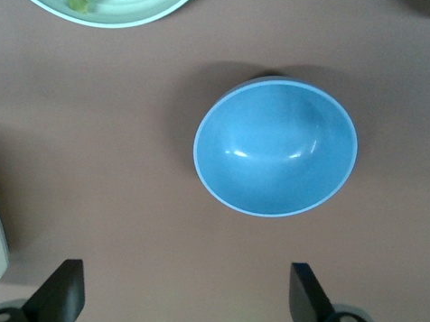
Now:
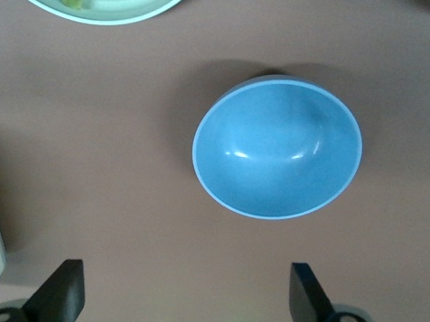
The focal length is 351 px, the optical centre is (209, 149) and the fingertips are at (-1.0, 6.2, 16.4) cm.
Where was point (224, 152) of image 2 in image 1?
[224, 152]
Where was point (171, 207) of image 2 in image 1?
[172, 206]
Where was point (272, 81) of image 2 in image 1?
[270, 82]
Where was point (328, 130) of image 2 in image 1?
[324, 130]
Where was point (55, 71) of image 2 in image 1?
[60, 73]
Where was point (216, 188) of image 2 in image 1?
[216, 187]
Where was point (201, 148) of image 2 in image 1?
[202, 147]
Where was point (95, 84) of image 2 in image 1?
[99, 85]
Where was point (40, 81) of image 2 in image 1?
[45, 83]
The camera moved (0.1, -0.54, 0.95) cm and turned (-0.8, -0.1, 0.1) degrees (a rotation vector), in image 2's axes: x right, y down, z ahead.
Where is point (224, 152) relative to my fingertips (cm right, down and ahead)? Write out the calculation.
Match in image 1: (224, 152)
Lens distortion: small
Corrected for the turn = (224, 152) rotated by (0.8, 0.1, -0.1) degrees = (225, 147)
Shift in y = 147 - 152 = -5 px, too small to triangulate
Estimated depth ≈ 32.5 cm
Right of the camera = (x - centre x) * depth / focal length = (224 - 209) * 32.5 / 351 = 1.4 cm
Down from the camera = (y - centre y) * depth / focal length = (152 - 149) * 32.5 / 351 = 0.3 cm
From the fingertips = (right, down, depth) - fingertips = (1.4, 0.3, 32.5) - (-1.0, 6.2, 16.4) = (2.4, -5.9, 16.1) cm
Between the fingers? no
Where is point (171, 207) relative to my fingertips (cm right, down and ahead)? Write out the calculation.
Match in image 1: (172, 206)
Lens distortion: small
Corrected for the turn = (172, 206) rotated by (0.8, 0.1, -0.1) degrees = (173, 201)
Shift in y = 201 - 207 = -6 px, too small to triangulate
Estimated depth ≈ 40.0 cm
Right of the camera = (x - centre x) * depth / focal length = (171 - 209) * 40.0 / 351 = -4.3 cm
Down from the camera = (y - centre y) * depth / focal length = (207 - 149) * 40.0 / 351 = 6.6 cm
From the fingertips = (right, down, depth) - fingertips = (-4.3, 6.6, 40.0) - (-1.0, 6.2, 16.4) = (-3.3, 0.4, 23.6) cm
Between the fingers? no
